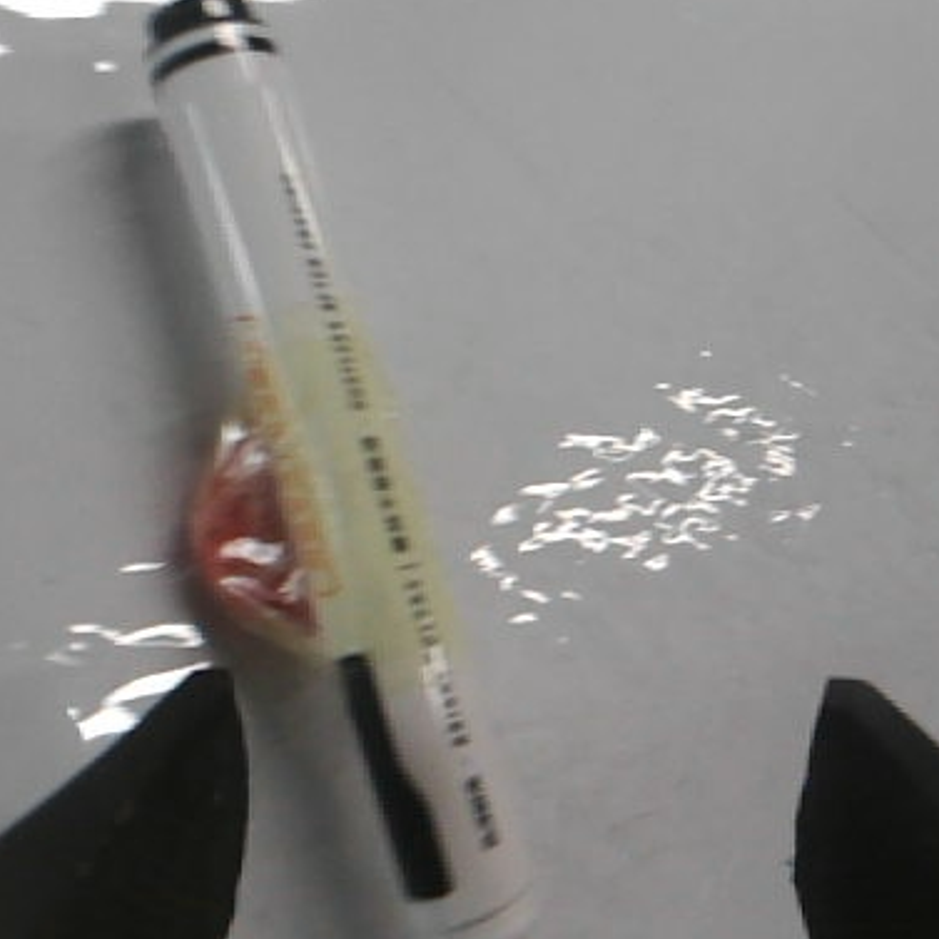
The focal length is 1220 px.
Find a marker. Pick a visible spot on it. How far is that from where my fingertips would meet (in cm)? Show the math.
Where the fingertips would meet: pixel (530, 760), depth ~ 11.6 cm
Marker: pixel (352, 591), depth ~ 15.0 cm
Forward = object depth - fingertip depth = 15.0 - 11.6 = 3.4 cm
Right of the fingertips ~ -2.2 cm
Down from the fingertips ~ -1.1 cm
Distance = sqrt(forward**2 + right**2 + down**2) = sqrt(3.4**2 + (-2.2)**2 + (-1.1)**2) = 4.2 cm
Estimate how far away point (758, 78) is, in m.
0.236
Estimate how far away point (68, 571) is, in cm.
15.3
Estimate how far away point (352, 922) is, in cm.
16.4
